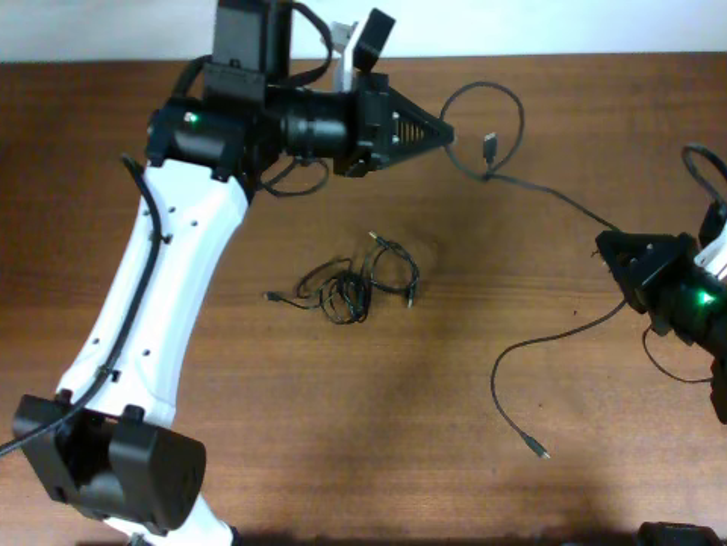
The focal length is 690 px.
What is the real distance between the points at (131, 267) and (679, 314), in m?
0.46
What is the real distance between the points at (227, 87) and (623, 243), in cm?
40.6
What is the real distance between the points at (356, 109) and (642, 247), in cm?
31.7
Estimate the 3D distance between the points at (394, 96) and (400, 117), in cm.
3.0
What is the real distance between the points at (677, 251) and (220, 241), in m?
0.39
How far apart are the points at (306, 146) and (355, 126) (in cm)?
4.7
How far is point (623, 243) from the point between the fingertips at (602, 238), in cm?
2.7
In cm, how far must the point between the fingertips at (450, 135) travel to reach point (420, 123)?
3.0
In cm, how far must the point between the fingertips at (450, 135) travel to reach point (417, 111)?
4.0
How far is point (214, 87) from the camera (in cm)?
53.8
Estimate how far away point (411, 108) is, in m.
0.61
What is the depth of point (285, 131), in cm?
58.0
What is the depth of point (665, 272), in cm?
61.3
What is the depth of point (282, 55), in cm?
55.0
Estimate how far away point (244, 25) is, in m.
0.51
